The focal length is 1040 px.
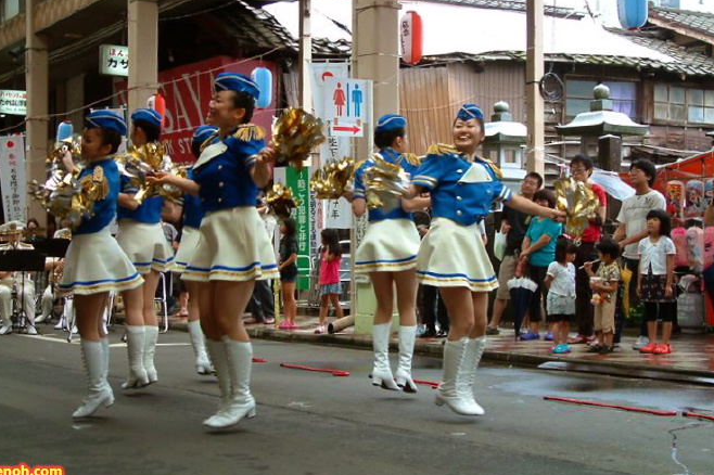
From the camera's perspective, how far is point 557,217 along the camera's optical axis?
24.8ft

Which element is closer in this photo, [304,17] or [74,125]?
[304,17]

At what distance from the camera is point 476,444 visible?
638 cm

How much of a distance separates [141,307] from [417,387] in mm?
2500

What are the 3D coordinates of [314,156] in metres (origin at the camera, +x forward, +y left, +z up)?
(21.74, 0.89, 1.69)

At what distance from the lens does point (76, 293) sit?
23.9 ft

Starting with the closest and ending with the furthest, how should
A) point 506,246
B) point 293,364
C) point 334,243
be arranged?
point 293,364 → point 506,246 → point 334,243

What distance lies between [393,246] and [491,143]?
11338mm

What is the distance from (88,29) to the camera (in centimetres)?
2908

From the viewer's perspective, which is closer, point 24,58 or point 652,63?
point 652,63

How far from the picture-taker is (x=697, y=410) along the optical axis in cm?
798

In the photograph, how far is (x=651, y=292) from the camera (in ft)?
37.9

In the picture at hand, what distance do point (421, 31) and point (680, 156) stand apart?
34.5 ft

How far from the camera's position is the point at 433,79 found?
82.3ft

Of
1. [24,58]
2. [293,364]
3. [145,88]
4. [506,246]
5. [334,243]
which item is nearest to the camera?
[293,364]

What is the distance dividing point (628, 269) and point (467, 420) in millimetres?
6125

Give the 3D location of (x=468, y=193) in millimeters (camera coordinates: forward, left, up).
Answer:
(7509, -801, 317)

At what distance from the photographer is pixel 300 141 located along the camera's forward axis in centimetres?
648

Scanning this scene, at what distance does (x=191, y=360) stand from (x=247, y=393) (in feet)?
15.8

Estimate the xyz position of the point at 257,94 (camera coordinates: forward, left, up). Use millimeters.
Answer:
(7099, 676, 972)

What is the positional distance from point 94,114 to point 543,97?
36.4 feet

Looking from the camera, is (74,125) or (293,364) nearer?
(293,364)

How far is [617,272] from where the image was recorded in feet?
37.6
